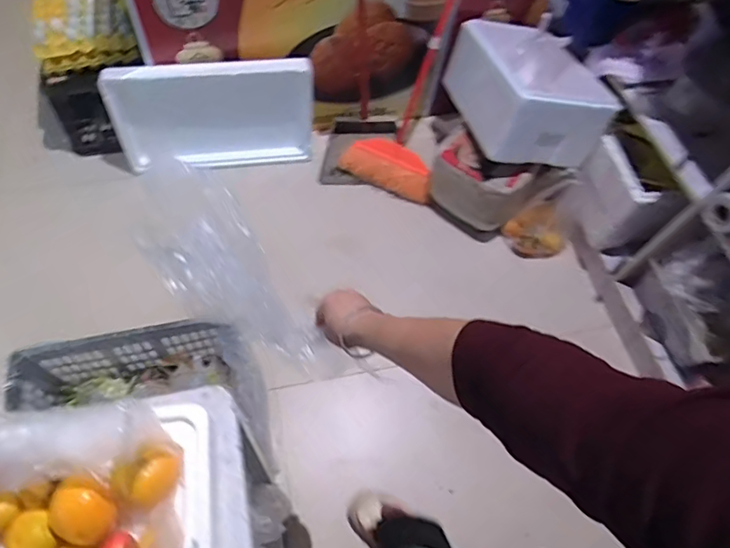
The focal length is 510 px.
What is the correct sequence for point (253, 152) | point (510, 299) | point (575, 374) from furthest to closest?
point (510, 299), point (253, 152), point (575, 374)

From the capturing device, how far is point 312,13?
50.21 inches

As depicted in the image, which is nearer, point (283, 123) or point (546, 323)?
point (283, 123)

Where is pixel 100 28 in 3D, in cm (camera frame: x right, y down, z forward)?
(-70.9, -65.6, 131.4)

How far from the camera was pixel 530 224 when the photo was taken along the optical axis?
5.521ft

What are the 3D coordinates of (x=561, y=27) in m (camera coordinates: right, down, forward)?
(0.507, -0.642, 1.356)

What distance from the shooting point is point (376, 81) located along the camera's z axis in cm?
161.0

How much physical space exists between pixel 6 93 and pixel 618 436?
224.4cm

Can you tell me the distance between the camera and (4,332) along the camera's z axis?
140.9 centimetres

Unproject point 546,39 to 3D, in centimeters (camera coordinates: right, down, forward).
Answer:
(45.2, -58.8, 130.2)

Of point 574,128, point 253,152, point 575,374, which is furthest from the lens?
point 253,152

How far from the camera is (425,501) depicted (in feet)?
4.352

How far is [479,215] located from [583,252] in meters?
0.364

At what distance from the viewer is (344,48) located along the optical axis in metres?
1.367

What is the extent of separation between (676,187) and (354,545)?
1208 mm

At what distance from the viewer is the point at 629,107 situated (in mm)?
1352

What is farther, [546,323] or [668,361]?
[546,323]

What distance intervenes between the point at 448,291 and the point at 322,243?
0.463m

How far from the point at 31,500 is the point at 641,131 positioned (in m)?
1.547

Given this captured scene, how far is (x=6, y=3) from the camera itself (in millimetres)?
1763

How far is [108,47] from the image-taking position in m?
1.315

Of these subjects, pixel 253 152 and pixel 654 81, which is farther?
pixel 253 152

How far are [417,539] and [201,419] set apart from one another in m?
0.790
